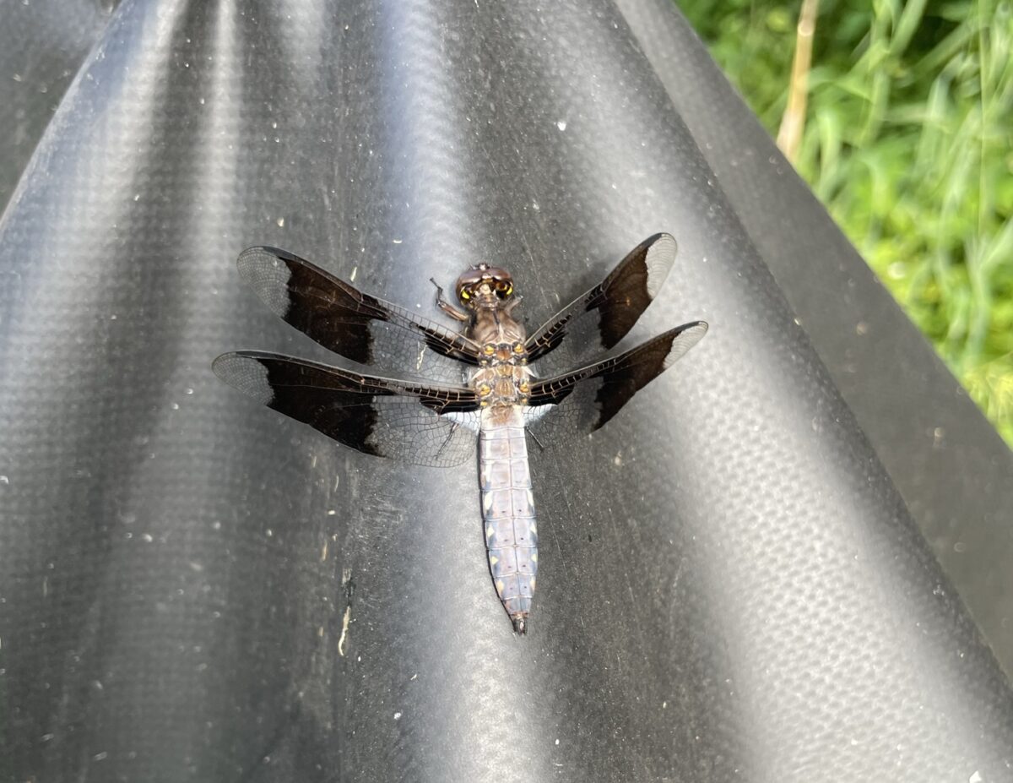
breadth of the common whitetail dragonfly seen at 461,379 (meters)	0.06
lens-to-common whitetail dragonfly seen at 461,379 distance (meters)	0.16
